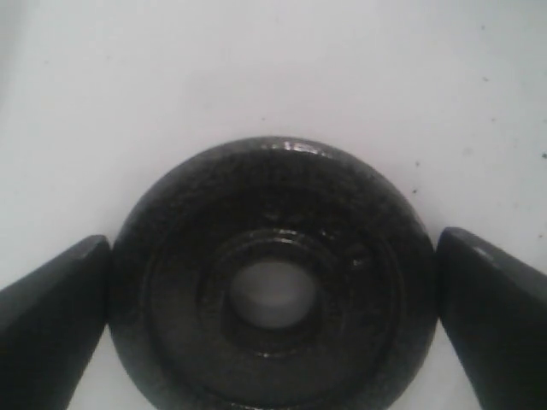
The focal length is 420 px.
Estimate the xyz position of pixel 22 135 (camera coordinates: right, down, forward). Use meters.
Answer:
(-0.072, -0.015, 0.122)

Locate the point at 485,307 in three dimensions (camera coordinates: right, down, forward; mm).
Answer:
(48, 27, 95)

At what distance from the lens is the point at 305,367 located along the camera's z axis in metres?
0.122

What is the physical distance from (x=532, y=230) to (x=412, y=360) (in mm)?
53

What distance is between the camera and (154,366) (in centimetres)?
12.0

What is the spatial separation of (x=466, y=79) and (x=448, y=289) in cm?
5.8

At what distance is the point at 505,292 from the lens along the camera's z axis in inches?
3.48

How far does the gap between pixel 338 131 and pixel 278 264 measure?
0.142 feet

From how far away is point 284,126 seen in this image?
0.398 feet

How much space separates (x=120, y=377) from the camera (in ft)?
0.449

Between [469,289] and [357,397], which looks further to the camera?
[357,397]

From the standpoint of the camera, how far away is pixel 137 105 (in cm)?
12.1

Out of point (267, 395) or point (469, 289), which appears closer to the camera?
point (469, 289)

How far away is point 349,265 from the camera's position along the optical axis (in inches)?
4.54

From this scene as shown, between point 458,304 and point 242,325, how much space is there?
60mm

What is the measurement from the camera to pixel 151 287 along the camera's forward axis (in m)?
0.116

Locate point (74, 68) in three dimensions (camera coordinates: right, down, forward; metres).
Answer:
(-0.055, -0.033, 0.119)

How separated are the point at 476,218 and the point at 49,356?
116 millimetres

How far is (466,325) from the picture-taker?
10.2 centimetres
